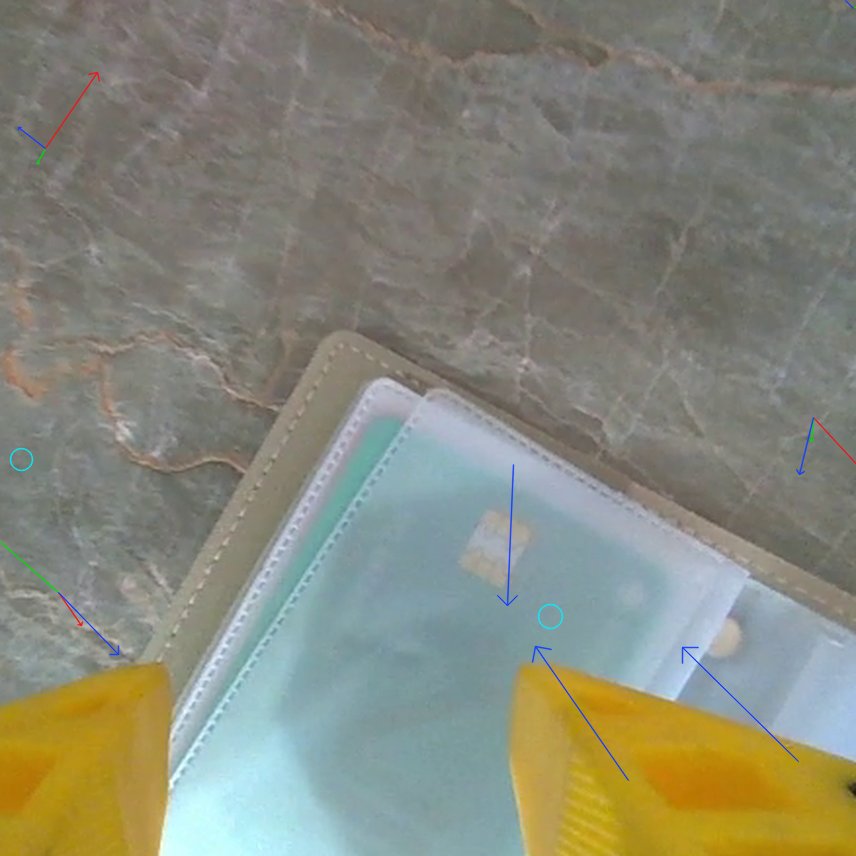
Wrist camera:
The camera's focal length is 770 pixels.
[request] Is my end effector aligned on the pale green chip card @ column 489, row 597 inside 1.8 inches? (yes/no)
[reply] yes
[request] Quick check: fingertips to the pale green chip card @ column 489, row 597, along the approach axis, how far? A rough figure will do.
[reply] 1 inch
